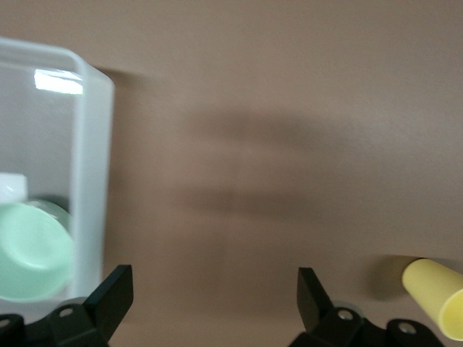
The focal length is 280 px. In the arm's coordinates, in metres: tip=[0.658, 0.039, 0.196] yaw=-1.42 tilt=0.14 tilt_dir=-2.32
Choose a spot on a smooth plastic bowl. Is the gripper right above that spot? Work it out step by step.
Smooth plastic bowl: at (32, 249)
Going straight down, the gripper lands at: (212, 195)
Error right in the picture ~ -0.227 m
Error up in the picture ~ -0.061 m
Picture right, in the arm's axes = (cos(yaw), sin(yaw)) = (cos(-1.42), sin(-1.42)) = (0.150, -0.989)
Picture up, in the arm's axes = (-sin(yaw), cos(yaw)) = (0.989, 0.150)
Move = error right * picture right + error up * picture up = -0.227 * (0.150, -0.989) + (-0.061) * (0.989, 0.150) = (-0.094, 0.215) m
New position = tip + move = (0.658, 0.039) + (-0.094, 0.215) = (0.564, 0.254) m
Length of the move = sqrt((-0.094)**2 + 0.215**2) = 0.235 m
Lined up (within 0.02 m)? 0.235 >= 0.02, so no
